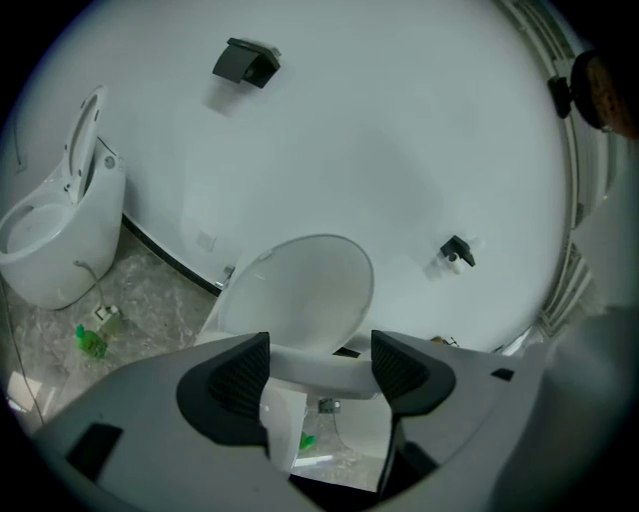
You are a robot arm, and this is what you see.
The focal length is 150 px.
Roughly how far is the seat at <320, 376> from the lid at <299, 291> in the actual scene (mm)?
258
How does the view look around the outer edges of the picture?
Dark and curved, like a fisheye lens.
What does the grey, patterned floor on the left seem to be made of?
It looks like marble or marble-patterned tile.
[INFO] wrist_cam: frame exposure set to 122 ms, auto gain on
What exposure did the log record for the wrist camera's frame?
The log recorded an exposure of 122 ms.
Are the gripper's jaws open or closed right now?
The gripper is open, with a clear gap between its two jaws.
